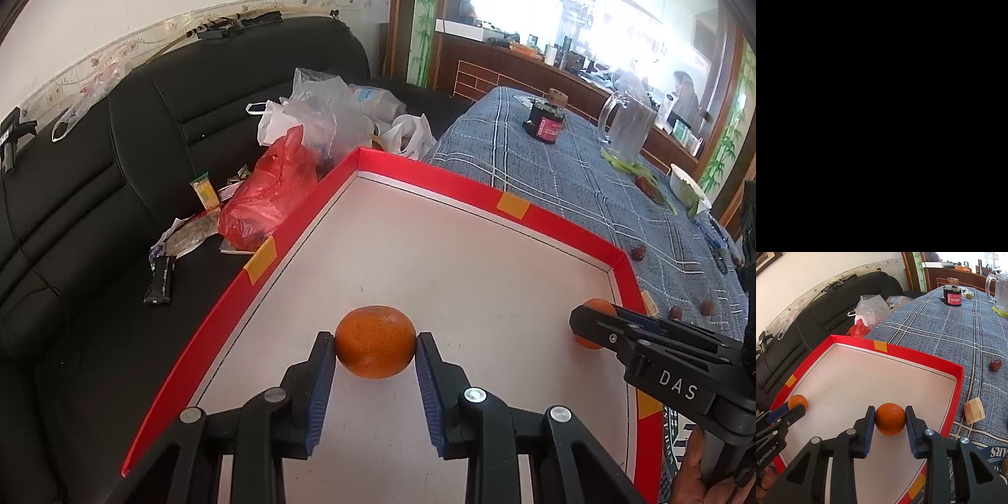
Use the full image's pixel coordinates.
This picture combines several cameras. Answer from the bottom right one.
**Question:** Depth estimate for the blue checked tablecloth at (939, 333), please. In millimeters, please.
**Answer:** Roughly 204 millimeters.

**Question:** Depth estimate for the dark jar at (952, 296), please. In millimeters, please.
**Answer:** Roughly 238 millimeters.

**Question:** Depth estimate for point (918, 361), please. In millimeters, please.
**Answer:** Roughly 161 millimeters.

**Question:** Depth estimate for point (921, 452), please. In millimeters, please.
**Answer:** Roughly 62 millimeters.

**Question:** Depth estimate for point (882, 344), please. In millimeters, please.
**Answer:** Roughly 180 millimeters.

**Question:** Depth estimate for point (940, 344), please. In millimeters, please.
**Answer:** Roughly 187 millimeters.

